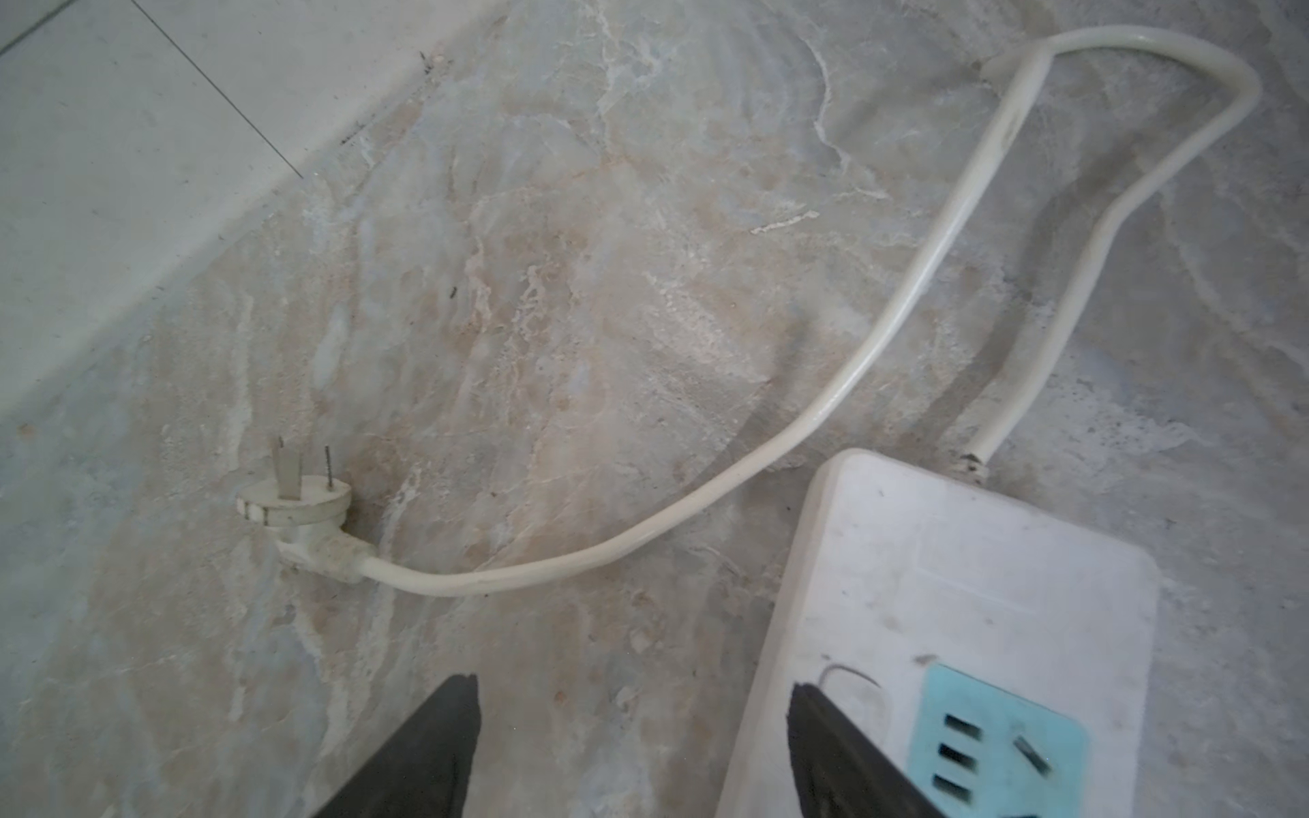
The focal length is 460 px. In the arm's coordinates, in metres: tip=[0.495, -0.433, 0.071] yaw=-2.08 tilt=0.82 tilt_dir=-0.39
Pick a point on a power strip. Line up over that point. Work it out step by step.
Power strip: pixel (956, 588)
Where the gripper would land: (658, 658)
Error right in the picture ≈ 0.078 m
Error up in the picture ≈ 0.018 m
Picture right, in the arm's axes = (cos(yaw), sin(yaw)) = (cos(-2.08), sin(-2.08)) = (-0.487, -0.873)
Picture up, in the arm's axes = (-sin(yaw), cos(yaw)) = (0.873, -0.487)
Move = error right · picture right + error up · picture up = 0.078 · (-0.487, -0.873) + 0.018 · (0.873, -0.487) = (-0.022, -0.077) m
New position = tip + move = (0.495, -0.433) + (-0.022, -0.077) = (0.473, -0.510) m
Distance to move = √((-0.022)² + (-0.077)²) = 0.080 m
Lined up before moving (within 0.02 m)? 0.080 ≥ 0.02, so no
